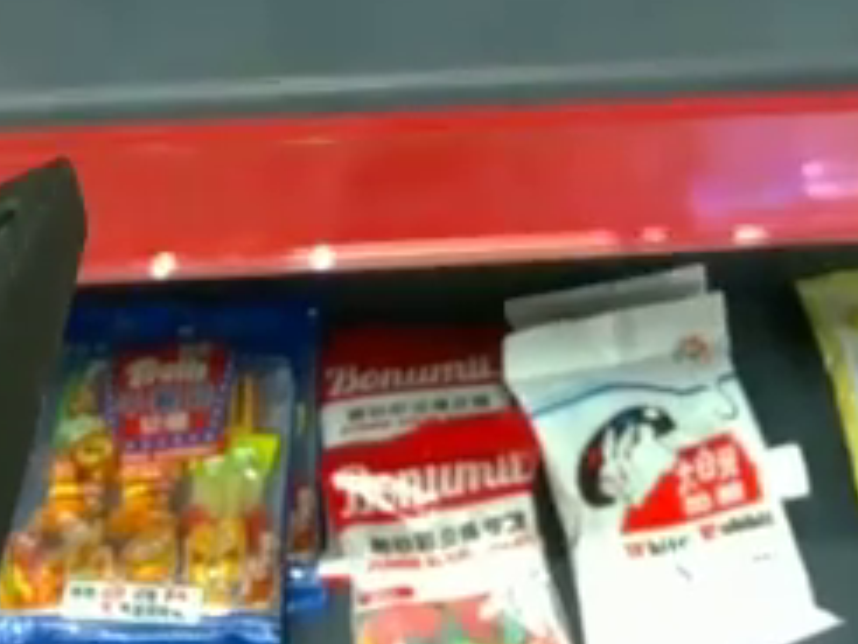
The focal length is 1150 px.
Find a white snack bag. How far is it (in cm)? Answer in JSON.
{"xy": [695, 586], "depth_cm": 61.9}
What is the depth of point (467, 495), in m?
0.632
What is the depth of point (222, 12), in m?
0.323
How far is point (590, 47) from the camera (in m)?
0.305
